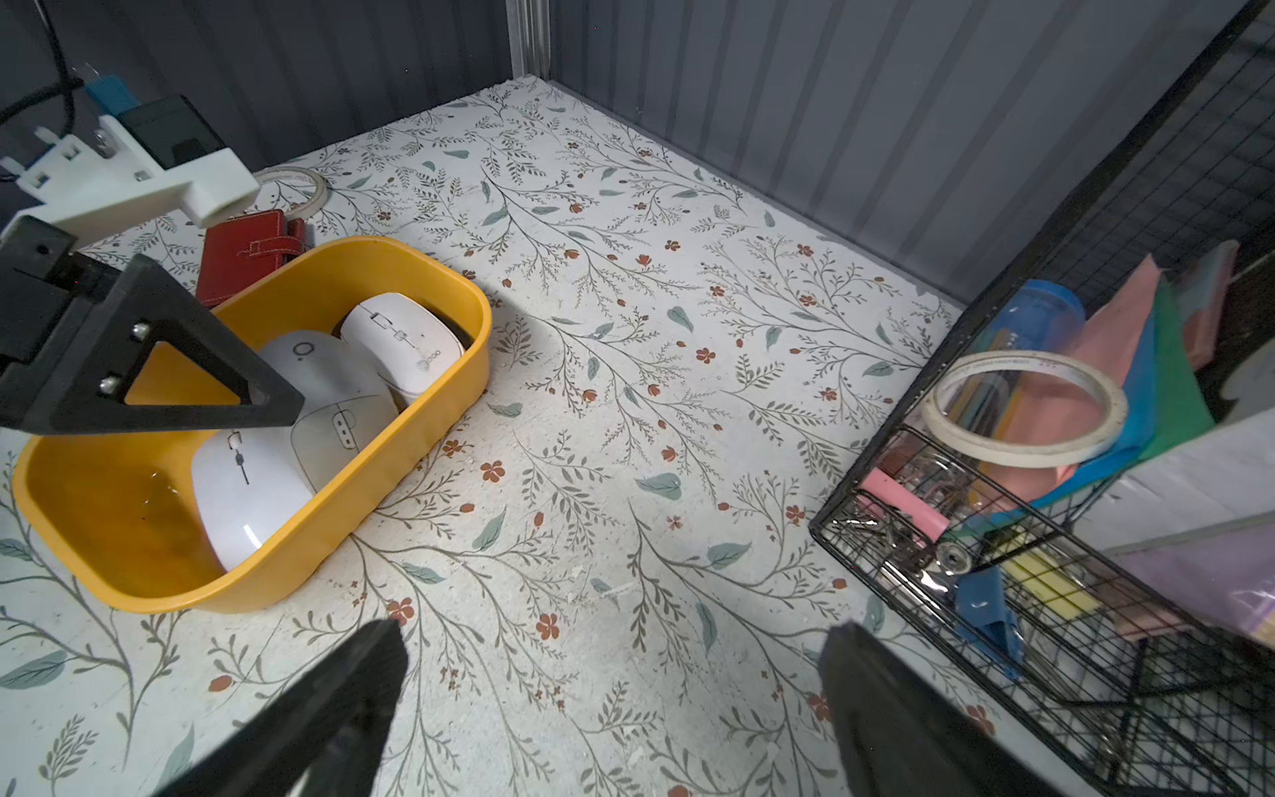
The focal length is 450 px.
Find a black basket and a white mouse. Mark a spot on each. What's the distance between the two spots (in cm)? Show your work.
Black basket: at (1144, 693), depth: about 26.0 cm
White mouse: at (392, 330), depth: about 31.0 cm
Difference in the image plane: about 50.6 cm
Depth difference = 31.0 - 26.0 = 5.0 cm
Total distance = sqrt(difference in the image plane^2 + depth difference^2) = sqrt(50.6^2 + 5.0^2) = 50.8 cm
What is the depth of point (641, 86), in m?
0.615
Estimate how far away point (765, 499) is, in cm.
32.1
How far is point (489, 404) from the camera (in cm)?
34.8
